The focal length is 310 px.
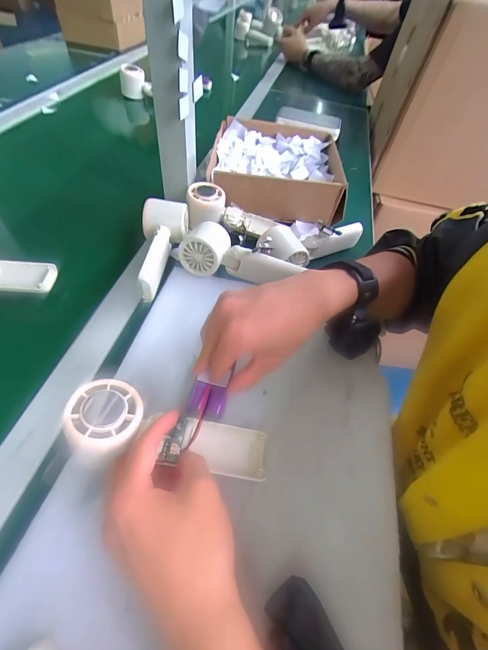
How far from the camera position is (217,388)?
0.299 meters

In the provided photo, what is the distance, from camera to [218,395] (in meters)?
0.298

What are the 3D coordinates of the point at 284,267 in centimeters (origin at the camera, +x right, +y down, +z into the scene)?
(5.2, -7.3, 39.1)

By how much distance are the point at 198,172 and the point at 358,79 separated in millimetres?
810

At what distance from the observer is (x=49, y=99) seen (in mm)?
695

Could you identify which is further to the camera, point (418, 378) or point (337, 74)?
point (337, 74)

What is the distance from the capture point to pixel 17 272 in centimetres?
36.4

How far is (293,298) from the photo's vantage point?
0.260m

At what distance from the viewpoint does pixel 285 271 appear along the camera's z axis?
39.3 centimetres

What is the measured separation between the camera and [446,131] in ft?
2.065

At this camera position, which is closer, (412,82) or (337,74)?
(412,82)

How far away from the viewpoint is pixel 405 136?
64.7 cm

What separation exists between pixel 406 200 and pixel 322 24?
120.5 cm

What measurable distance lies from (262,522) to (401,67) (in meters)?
1.004

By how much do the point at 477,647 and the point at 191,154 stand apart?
555 millimetres

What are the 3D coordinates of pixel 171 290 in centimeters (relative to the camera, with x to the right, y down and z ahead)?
(-9.2, -4.3, 38.9)

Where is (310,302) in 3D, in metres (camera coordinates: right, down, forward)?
(0.057, -0.019, 0.264)

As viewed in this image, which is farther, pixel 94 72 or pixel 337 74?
pixel 337 74

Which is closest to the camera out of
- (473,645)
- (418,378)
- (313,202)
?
(473,645)

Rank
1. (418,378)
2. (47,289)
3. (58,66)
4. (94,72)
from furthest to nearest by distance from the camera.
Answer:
1. (58,66)
2. (94,72)
3. (47,289)
4. (418,378)

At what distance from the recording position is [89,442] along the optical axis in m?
0.219

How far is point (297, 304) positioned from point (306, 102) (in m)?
1.062

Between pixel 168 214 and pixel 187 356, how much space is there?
0.202 meters
